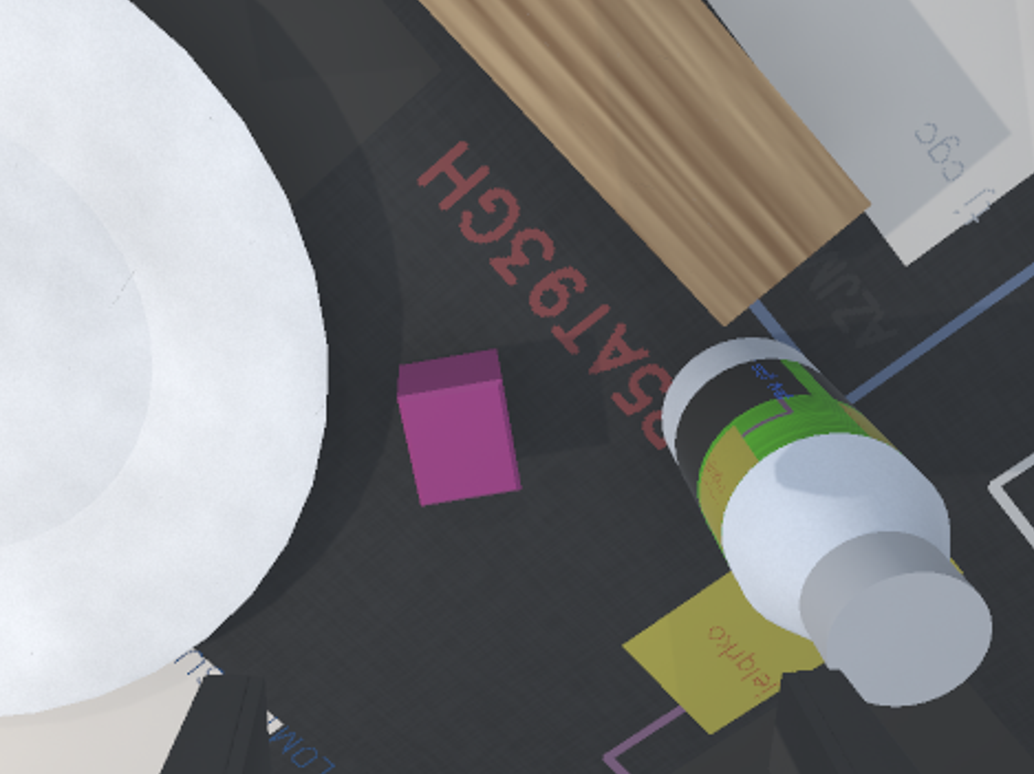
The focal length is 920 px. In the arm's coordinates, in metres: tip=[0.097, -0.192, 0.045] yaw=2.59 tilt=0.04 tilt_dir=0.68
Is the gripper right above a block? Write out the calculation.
Block: at (457, 426)
Going straight down, the gripper lands at: (482, 409)
Gap right in the image ≈ -0.007 m
Gap up in the image ≈ -0.004 m
Image right, in the arm's axes = (cos(yaw), sin(yaw)) = (cos(2.59), sin(2.59)) = (-0.852, 0.524)
Image up, in the arm's axes = (-sin(yaw), cos(yaw)) = (-0.524, -0.852)
Move = gap right × image right + gap up × image up = -0.007 × (-0.852, 0.524) + (-0.004) × (-0.524, -0.852) = (0.008, 0.000) m
New position = tip + move = (0.097, -0.192) + (0.008, 0.000) = (0.105, -0.192) m
Distance to move = √(0.008² + 0.000²) = 0.008 m
Lined up (within 0.02 m)? 0.008 < 0.02, so yes
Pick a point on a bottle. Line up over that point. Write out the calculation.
Bottle: at (825, 521)
Going straight down, the gripper lands at: (482, 409)
Gap right in the image ≈ 0.064 m
Gap up in the image ≈ 0.002 m
Image right, in the arm's axes = (cos(yaw), sin(yaw)) = (cos(2.59), sin(2.59)) = (-0.852, 0.524)
Image up, in the arm's axes = (-sin(yaw), cos(yaw)) = (-0.524, -0.852)
Move = gap right × image right + gap up × image up = 0.064 × (-0.852, 0.524) + 0.002 × (-0.524, -0.852) = (-0.056, 0.032) m
New position = tip + move = (0.097, -0.192) + (-0.056, 0.032) = (0.041, -0.160) m
Distance to move = √((-0.056)² + 0.032²) = 0.064 m
Lined up before the move (within 0.02 m)? 0.064 ≥ 0.02, so no
